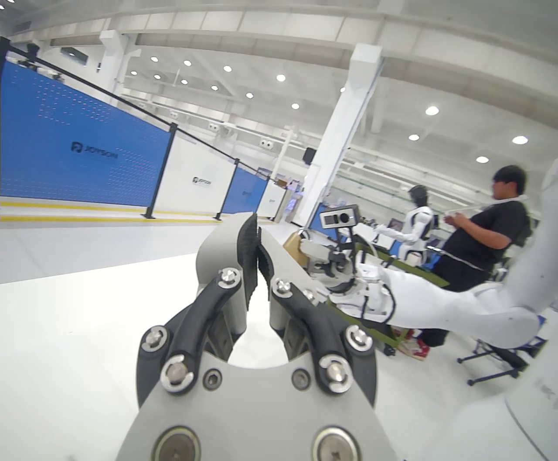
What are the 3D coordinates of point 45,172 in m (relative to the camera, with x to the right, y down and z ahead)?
(-1.730, -0.475, 1.525)

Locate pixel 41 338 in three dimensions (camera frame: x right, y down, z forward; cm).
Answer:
(-31.7, 15.1, 26.8)

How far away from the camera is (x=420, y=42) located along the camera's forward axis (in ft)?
9.580

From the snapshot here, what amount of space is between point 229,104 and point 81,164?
5.741 m

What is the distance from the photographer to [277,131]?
6.187 m

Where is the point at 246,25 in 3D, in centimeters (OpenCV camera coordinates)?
(-36.4, -425.6, 404.4)

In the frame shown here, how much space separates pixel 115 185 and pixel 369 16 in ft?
15.114

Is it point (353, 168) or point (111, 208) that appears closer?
point (111, 208)

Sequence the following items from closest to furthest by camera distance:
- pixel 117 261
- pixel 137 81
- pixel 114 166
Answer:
pixel 117 261 < pixel 114 166 < pixel 137 81

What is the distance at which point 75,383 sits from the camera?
0.794 feet

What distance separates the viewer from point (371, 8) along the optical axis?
9.904 feet

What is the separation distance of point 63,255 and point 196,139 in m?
2.051

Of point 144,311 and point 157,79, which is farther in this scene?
point 157,79

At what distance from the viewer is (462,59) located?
9.057 feet

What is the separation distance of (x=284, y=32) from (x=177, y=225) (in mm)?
4208

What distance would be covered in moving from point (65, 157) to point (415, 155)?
6689 millimetres

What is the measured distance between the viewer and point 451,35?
2.741 m

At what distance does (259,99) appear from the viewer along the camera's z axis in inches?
240.16

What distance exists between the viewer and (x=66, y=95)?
4.711 ft

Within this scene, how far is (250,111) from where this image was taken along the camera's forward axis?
627.9 centimetres

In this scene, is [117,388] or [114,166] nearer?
[117,388]

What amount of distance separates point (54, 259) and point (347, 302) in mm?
1678

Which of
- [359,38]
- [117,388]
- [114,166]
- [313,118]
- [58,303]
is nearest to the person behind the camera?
[117,388]
